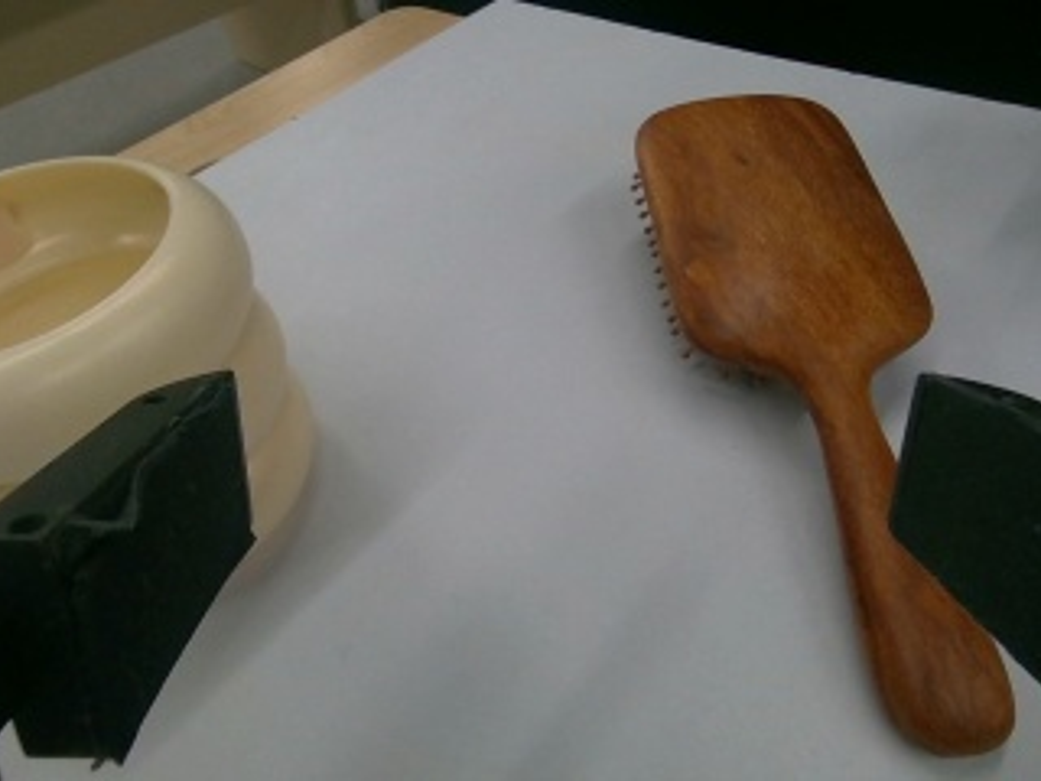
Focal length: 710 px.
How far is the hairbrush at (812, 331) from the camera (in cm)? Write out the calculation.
Actual span ~ 22.9 cm
Edges: (698, 103), (1011, 729)
Apparent span = sqrt((1011 - 698)**2 + (729 - 103)**2) = 700 px
Depth = focal length * actual span / apparent span = 710 * 22.9 / 700 = 23.2 cm
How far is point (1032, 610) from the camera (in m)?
0.076
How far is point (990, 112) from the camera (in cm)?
35.2
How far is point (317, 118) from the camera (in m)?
0.410
